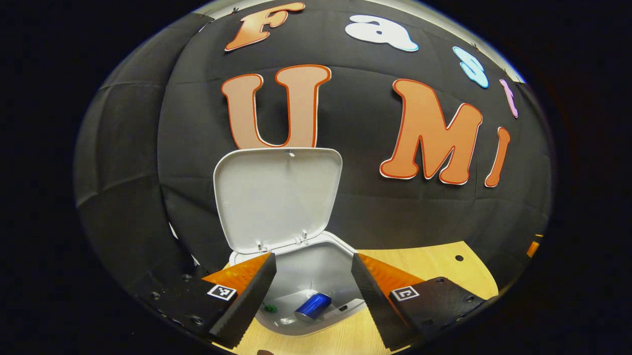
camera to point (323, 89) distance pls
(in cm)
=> 34.6 cm
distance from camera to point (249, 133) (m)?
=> 0.415 m
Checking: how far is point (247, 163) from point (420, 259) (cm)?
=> 78.1 cm
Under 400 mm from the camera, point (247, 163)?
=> yes
